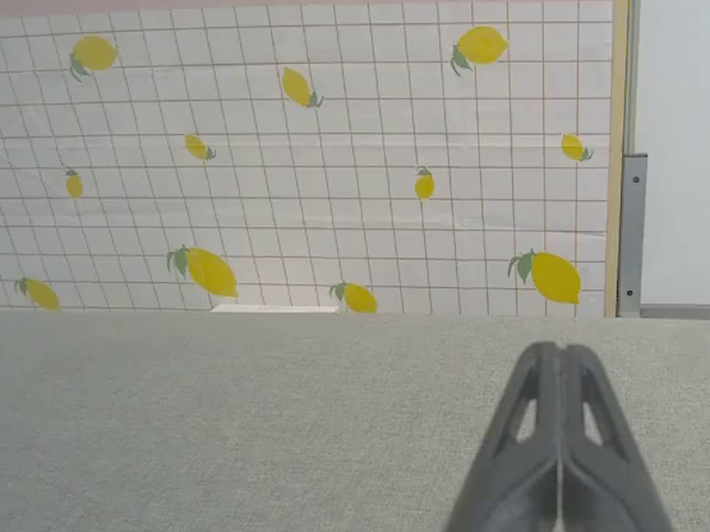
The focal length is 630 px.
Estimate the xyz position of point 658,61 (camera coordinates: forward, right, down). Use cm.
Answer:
(92.8, 46.7, -32.6)

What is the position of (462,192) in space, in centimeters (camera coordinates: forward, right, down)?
(98.4, 16.6, -11.5)

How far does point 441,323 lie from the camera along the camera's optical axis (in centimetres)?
50.5

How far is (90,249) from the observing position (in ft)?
4.13

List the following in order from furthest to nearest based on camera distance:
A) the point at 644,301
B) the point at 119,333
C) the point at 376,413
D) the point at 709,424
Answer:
the point at 644,301
the point at 119,333
the point at 376,413
the point at 709,424

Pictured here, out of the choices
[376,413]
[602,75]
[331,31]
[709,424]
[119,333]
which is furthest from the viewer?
[331,31]

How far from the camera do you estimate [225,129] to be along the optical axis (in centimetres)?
108.2

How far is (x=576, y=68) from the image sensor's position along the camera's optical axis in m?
0.86

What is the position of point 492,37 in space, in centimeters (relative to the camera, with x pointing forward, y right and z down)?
(89.3, 19.1, -32.3)

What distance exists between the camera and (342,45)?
0.97 m

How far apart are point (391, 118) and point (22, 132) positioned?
617mm

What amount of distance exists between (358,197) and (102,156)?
0.42m

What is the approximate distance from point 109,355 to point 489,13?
659 millimetres

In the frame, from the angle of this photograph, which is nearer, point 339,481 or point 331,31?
point 339,481

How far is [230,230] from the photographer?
1.15 m

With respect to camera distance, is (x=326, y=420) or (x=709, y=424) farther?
(x=326, y=420)

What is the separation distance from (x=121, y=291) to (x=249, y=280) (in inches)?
9.88

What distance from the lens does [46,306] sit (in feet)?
4.42

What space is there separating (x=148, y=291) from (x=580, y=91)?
0.82 m

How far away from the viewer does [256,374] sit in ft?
1.50

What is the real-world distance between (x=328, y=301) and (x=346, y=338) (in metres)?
0.64

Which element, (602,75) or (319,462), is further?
(602,75)

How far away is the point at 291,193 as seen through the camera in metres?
1.08
